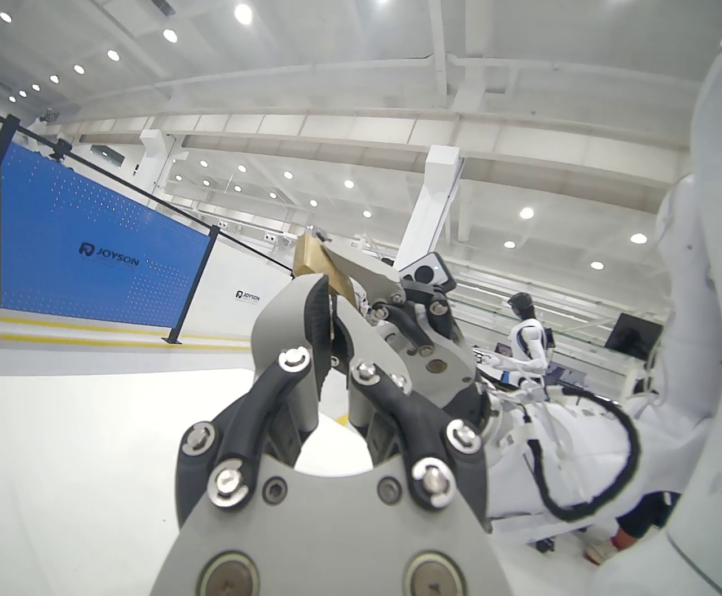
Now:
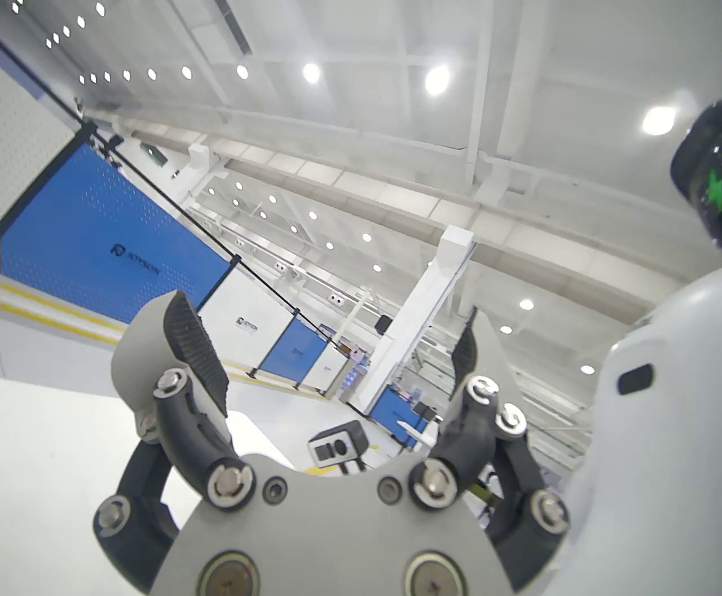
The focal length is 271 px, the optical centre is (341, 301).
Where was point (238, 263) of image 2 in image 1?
[219, 235]
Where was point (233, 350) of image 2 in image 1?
[238, 324]
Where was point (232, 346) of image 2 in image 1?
[236, 320]
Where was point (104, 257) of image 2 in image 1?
[75, 259]
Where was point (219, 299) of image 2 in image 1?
[211, 277]
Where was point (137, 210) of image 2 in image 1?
[95, 203]
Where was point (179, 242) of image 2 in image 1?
[150, 228]
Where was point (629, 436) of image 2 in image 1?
out of view
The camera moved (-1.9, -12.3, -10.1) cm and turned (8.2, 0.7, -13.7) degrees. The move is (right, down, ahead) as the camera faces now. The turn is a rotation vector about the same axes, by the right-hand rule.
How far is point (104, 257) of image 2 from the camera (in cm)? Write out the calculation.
Match in image 1: (75, 259)
Lens distortion: too large to triangulate
Depth by eye ~ 181.0 cm
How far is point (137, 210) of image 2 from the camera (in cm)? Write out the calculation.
Match in image 1: (95, 203)
Lens distortion: too large to triangulate
Depth by eye ~ 185.3 cm
